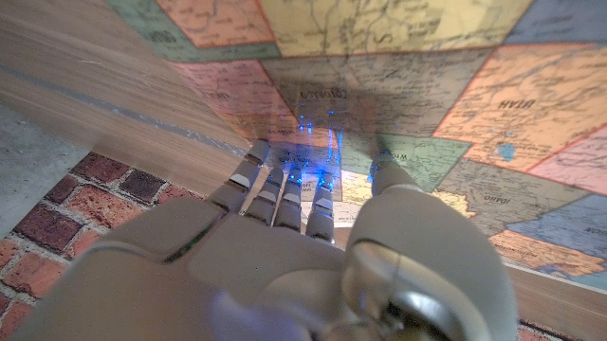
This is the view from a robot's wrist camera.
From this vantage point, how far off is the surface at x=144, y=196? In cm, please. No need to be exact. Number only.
45
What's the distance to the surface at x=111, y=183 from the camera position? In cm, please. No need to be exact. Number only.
46
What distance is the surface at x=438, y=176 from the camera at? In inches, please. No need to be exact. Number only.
5
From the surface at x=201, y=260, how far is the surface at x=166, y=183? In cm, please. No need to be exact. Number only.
50
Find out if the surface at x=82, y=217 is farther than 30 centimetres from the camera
Yep.
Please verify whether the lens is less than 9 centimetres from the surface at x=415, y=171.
Nope.
